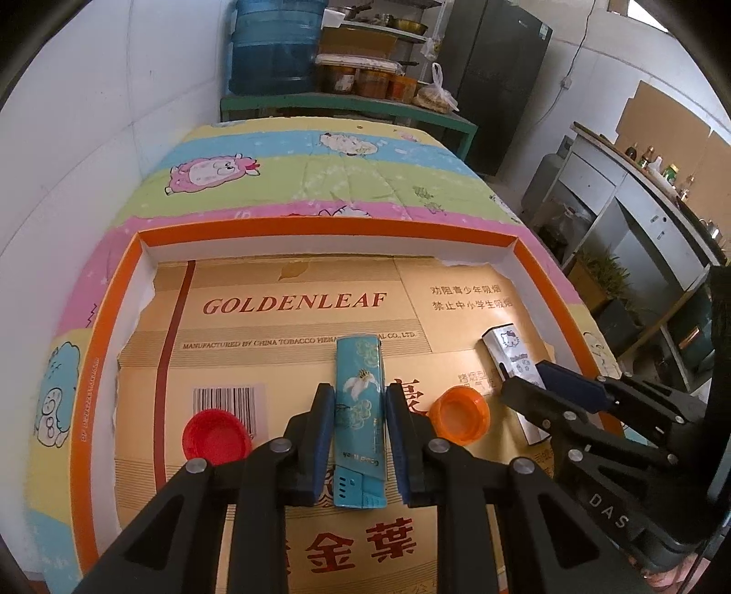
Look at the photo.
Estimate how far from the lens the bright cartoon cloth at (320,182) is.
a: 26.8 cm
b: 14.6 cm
a: 26.8 cm
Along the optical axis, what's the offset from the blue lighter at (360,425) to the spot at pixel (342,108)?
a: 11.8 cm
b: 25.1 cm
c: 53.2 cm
c: 53.2 cm
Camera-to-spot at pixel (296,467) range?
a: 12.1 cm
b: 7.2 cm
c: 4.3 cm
b: 7.2 cm
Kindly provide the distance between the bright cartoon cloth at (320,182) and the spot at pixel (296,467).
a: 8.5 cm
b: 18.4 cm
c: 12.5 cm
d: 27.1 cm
d: 27.1 cm
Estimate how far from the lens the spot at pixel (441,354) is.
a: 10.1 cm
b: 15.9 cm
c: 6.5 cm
b: 15.9 cm
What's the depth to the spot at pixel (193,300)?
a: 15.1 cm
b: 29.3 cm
a: 15.1 cm
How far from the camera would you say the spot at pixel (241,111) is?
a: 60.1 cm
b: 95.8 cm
a: 60.1 cm
